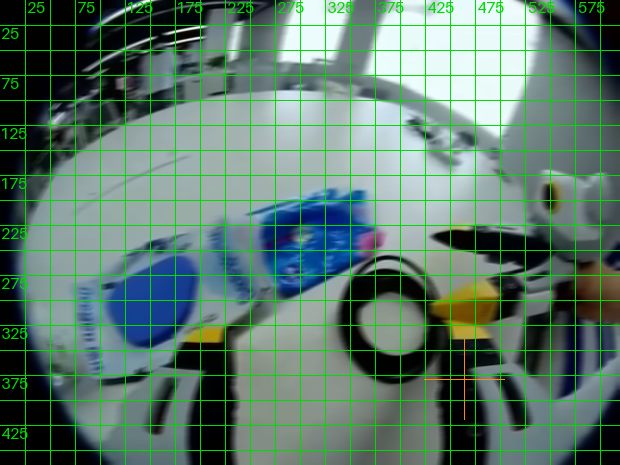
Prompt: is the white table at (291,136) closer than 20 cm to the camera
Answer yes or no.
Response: No

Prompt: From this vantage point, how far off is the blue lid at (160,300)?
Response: 12.3 cm

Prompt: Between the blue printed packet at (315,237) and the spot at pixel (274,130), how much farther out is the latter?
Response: 19.9 cm

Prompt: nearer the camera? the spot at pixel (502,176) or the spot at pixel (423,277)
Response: The spot at pixel (423,277)

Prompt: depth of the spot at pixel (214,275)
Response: 15.5 cm

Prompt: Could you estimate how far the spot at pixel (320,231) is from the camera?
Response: 21.2 cm

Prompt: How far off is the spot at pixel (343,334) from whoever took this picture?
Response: 15.5 cm

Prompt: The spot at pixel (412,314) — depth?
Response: 18.4 cm

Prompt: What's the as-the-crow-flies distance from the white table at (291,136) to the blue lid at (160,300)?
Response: 38.9 cm

